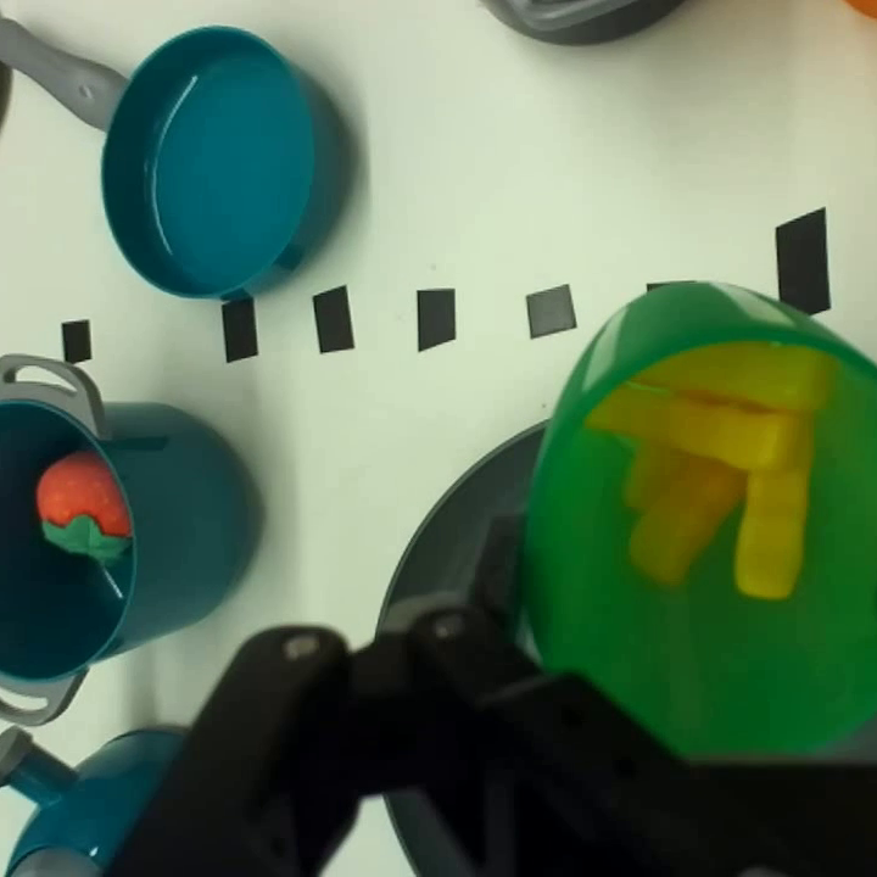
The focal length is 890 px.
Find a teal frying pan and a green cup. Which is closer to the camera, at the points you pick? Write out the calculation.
Teal frying pan: at (222, 156), depth ≈ 40.4 cm
Green cup: at (747, 674), depth ≈ 16.4 cm
Depths: 16.4 < 40.4
Closer: green cup
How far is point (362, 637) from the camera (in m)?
0.397
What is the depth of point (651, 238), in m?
0.343
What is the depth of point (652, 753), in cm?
8.8
